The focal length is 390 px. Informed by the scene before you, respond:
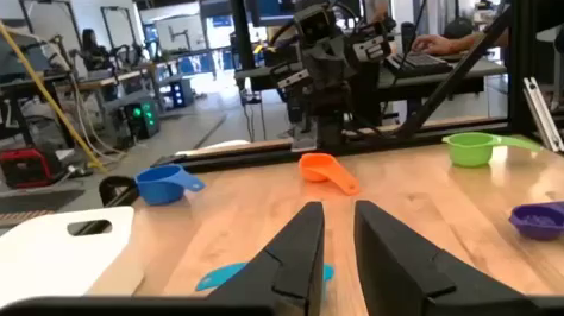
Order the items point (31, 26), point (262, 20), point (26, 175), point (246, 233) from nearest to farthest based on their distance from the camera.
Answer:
point (246, 233) < point (262, 20) < point (26, 175) < point (31, 26)

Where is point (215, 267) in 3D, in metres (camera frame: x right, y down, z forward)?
(-0.075, 0.127, 0.450)

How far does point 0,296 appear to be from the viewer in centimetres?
35.9

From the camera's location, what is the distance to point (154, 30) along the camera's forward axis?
5.25 m

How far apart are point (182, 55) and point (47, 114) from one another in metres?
1.76

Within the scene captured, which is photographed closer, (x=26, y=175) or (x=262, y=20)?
(x=262, y=20)

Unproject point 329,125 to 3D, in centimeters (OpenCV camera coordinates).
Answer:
(9.3, -6.4, 75.3)

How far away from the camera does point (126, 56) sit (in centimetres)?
502.5

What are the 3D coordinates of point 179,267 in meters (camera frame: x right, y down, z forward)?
(-0.121, 0.130, 0.463)

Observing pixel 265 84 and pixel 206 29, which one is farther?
pixel 206 29

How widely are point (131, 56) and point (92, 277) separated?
17.087 ft

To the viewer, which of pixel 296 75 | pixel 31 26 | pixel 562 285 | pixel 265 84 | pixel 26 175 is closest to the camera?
pixel 562 285

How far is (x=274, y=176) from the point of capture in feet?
2.29

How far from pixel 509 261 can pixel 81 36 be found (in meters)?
5.45

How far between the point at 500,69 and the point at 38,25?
5353mm

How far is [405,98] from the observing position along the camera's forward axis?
3.550ft

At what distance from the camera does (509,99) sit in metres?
0.70

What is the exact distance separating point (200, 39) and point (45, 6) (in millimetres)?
1826

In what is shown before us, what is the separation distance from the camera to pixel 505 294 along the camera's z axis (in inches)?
2.24

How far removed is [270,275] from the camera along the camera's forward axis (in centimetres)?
6.5

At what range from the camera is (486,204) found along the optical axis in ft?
1.57

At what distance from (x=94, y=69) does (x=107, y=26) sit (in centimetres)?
82.8
